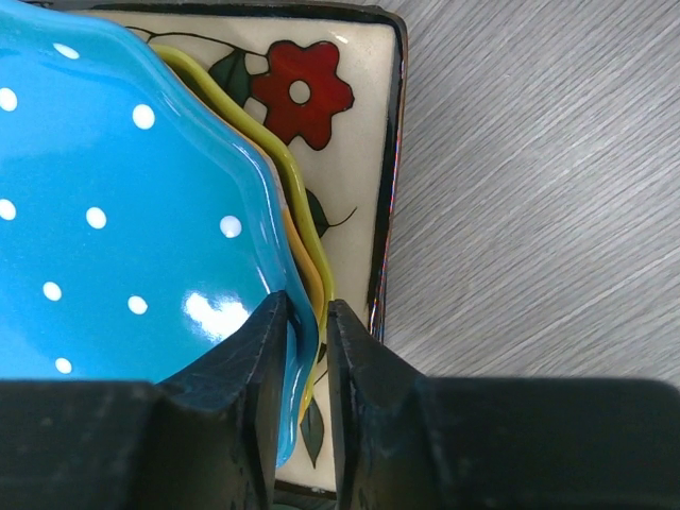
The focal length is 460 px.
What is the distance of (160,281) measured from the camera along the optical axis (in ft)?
0.51

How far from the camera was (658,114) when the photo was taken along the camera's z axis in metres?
0.17

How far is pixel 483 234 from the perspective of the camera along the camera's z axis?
199 mm

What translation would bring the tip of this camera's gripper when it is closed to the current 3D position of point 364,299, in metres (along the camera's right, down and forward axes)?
(0.021, 0.000, 0.031)

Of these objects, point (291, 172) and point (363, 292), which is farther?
point (363, 292)

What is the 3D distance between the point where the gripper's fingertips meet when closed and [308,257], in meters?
0.02

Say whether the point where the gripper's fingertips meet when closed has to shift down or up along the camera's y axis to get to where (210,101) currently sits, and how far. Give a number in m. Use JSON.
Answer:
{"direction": "up", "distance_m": 0.068}

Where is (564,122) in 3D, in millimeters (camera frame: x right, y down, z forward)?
(86, -51, 180)

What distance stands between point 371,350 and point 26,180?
0.13 metres

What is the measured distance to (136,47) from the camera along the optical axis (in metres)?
0.12

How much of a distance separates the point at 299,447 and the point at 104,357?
0.328ft

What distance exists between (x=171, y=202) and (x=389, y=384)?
9.8 centimetres

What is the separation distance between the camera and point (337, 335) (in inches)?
4.31

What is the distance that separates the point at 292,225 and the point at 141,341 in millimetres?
74

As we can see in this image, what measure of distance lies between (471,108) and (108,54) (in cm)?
13.2

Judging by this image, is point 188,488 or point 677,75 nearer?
point 188,488

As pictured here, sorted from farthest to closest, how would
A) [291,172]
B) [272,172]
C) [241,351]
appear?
1. [291,172]
2. [272,172]
3. [241,351]

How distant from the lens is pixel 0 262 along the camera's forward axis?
6.47 inches

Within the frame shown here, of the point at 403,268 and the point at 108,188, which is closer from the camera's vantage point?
the point at 108,188

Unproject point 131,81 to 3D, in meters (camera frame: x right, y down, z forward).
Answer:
(-0.061, -0.051, 0.131)

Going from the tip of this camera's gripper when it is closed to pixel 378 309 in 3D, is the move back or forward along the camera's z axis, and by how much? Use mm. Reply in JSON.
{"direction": "forward", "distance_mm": 35}

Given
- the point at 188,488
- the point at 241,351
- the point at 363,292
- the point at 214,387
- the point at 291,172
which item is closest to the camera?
the point at 188,488

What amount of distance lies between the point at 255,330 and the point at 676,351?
0.18 meters

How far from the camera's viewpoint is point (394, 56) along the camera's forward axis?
0.15 m

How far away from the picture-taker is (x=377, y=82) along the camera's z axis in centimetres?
15.8

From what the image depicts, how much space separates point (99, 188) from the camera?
14.8 centimetres

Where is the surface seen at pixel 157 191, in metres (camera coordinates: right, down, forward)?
(-0.059, -0.020, 0.144)
